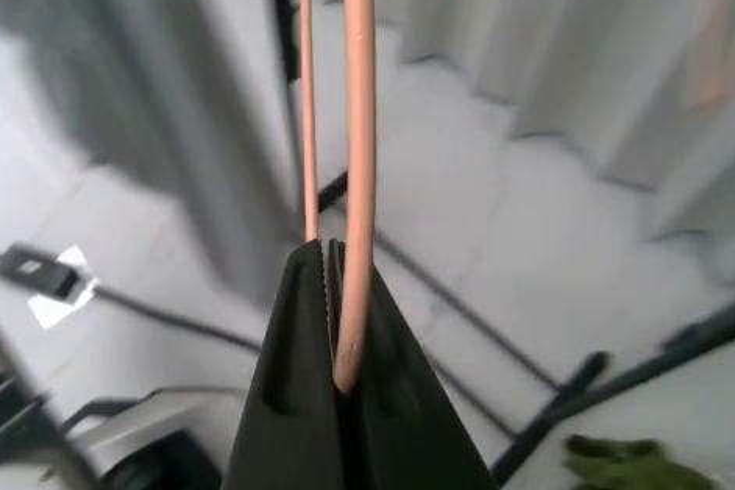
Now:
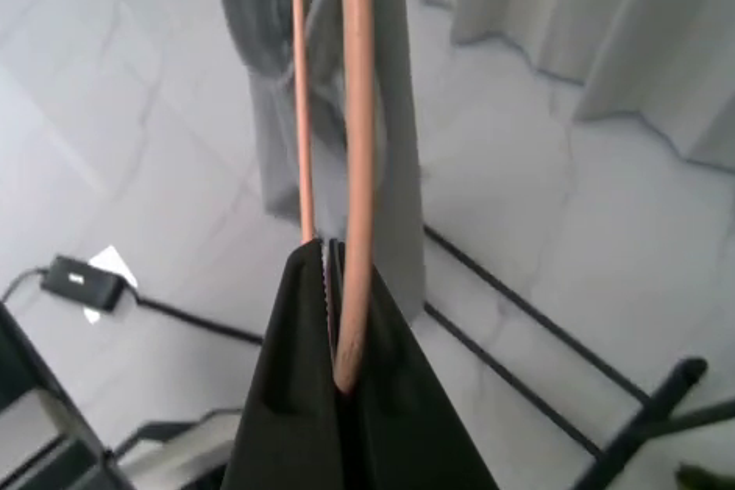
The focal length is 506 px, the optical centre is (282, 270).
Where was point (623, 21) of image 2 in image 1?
[545, 47]
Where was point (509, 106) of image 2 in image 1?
[449, 121]
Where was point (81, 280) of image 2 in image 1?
[37, 267]
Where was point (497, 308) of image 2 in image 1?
[429, 304]
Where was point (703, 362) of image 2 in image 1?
[609, 355]
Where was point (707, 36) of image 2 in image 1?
[614, 66]
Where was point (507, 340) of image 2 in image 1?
[437, 334]
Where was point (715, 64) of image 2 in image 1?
[621, 91]
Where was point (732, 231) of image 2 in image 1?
[637, 241]
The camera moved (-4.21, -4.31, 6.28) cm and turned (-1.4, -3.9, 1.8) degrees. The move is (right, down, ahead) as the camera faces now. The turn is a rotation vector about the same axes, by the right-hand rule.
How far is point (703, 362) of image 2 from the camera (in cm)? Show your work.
Same point in image 1: (609, 355)
Lens distortion: too large to triangulate
Estimated depth: about 93.1 cm
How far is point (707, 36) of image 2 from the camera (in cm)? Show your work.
Same point in image 1: (614, 66)
Lens distortion: too large to triangulate
Estimated depth: about 96.4 cm
